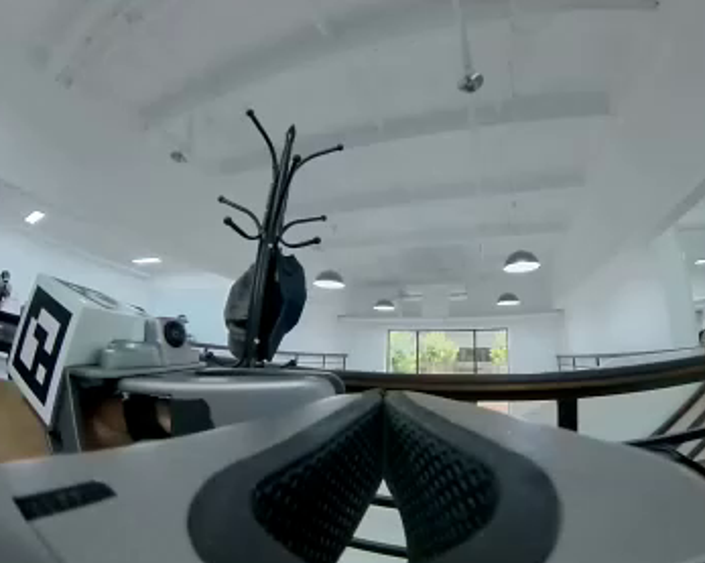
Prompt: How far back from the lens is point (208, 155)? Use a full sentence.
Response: Point (208, 155) appears at a camera distance of 4.641 metres.

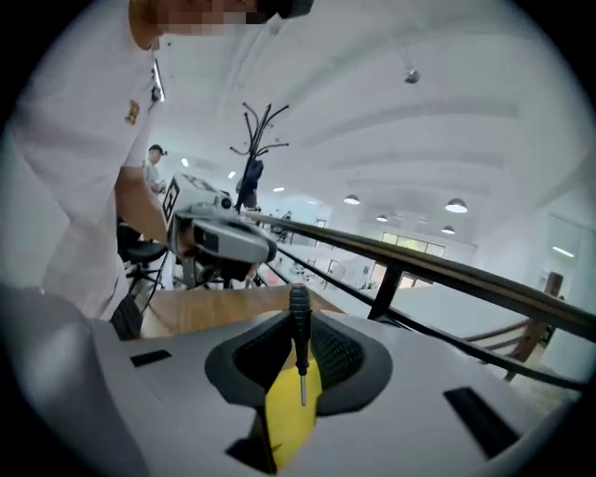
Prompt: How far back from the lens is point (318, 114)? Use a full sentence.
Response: Point (318, 114) appears at a camera distance of 3.034 metres.

